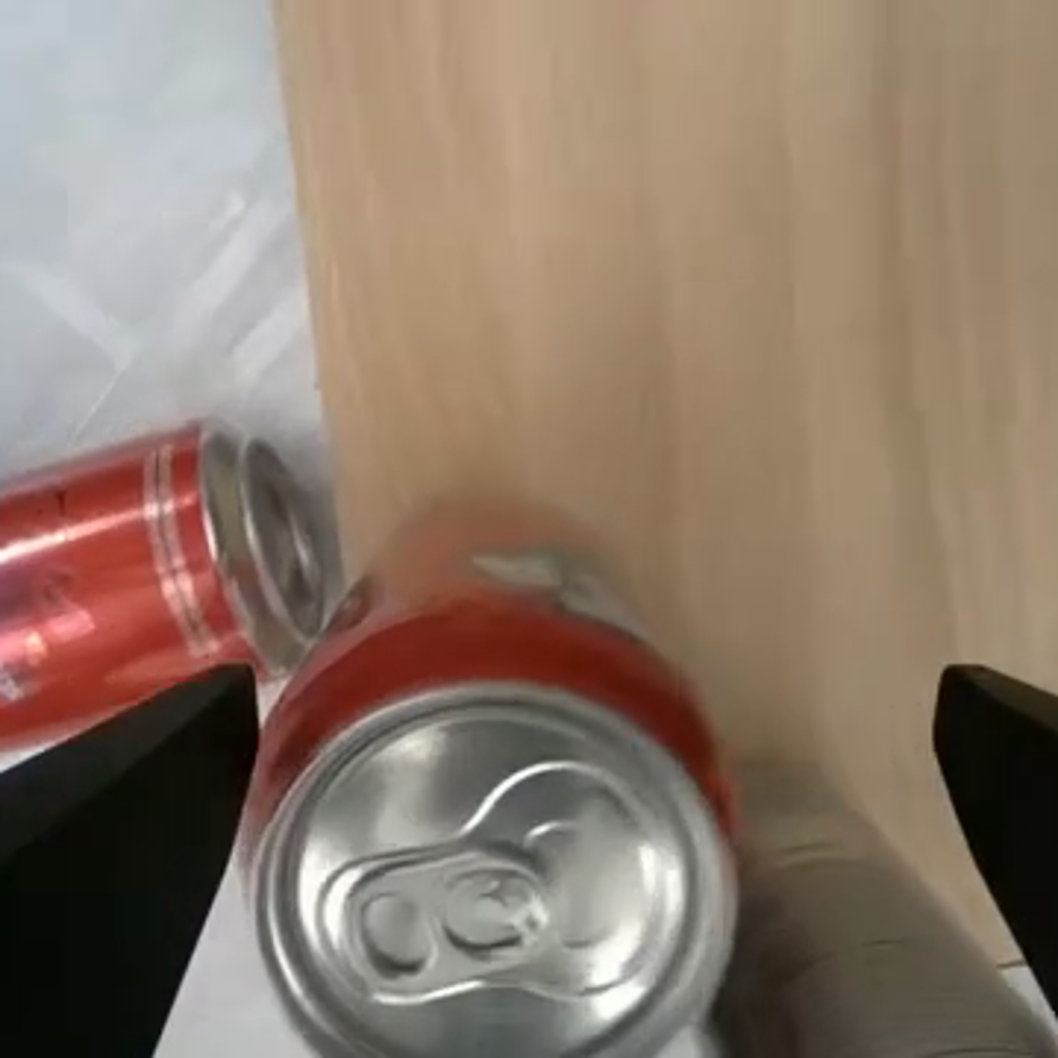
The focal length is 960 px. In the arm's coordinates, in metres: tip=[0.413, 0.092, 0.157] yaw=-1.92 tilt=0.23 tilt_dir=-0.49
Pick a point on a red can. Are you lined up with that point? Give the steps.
Red can: at (492, 794)
Spot straight below the gripper: (587, 705)
Offset right in the picture ~ -0.011 m
Offset up in the picture ~ -0.009 m
Picture right, in the arm's axes = (cos(yaw), sin(yaw)) = (cos(-1.92), sin(-1.92)) = (-0.342, -0.940)
Picture up, in the arm's axes = (-sin(yaw), cos(yaw)) = (0.940, -0.342)
Move = offset right * picture right + offset up * picture up = -0.011 * (-0.342, -0.940) + (-0.009) * (0.940, -0.342) = (-0.005, 0.013) m
Target = tip + move = (0.413, 0.092) + (-0.005, 0.013) = (0.408, 0.105) m
Length of the move = sqrt((-0.005)**2 + 0.013**2) = 0.014 m
Lined up (within 0.02 m)? 0.014 < 0.02, so yes
